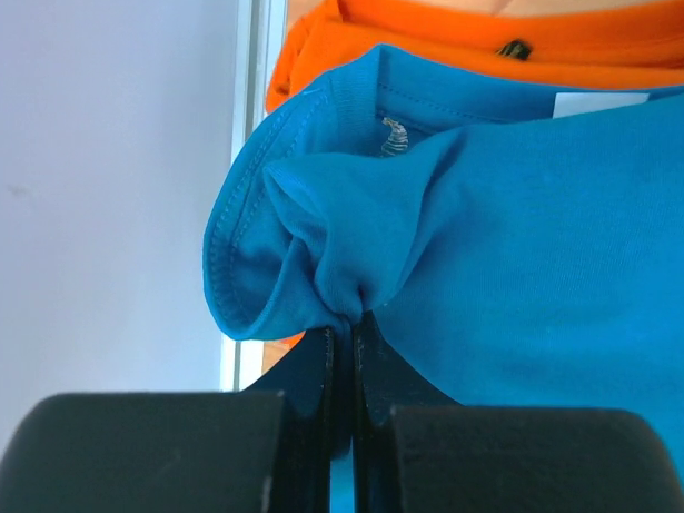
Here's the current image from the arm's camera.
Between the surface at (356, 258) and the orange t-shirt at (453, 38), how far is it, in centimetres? They're about 11.4 centimetres apart.
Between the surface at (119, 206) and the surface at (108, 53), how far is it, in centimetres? They're about 6.4 centimetres apart.
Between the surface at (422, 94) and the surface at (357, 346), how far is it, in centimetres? They're about 10.1 centimetres apart.
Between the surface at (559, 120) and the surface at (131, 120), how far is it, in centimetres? They're about 17.7 centimetres apart.
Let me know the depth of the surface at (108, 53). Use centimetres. 18.0 centimetres.
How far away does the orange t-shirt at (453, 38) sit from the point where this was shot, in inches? Somewhere near 7.0 inches.
